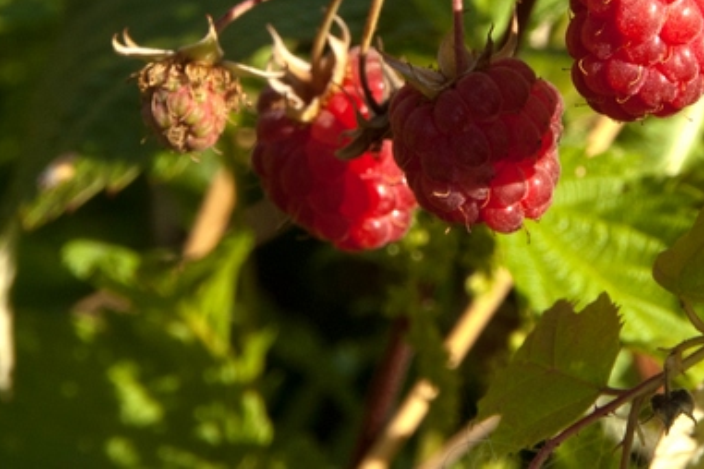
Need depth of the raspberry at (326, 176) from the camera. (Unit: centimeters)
24.6 centimetres.
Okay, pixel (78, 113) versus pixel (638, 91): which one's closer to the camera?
Pixel (638, 91).
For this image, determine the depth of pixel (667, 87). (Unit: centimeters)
21.7 centimetres.
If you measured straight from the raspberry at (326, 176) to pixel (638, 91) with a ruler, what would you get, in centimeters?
4.4 centimetres.
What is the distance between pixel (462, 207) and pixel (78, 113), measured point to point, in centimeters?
8.6 centimetres.
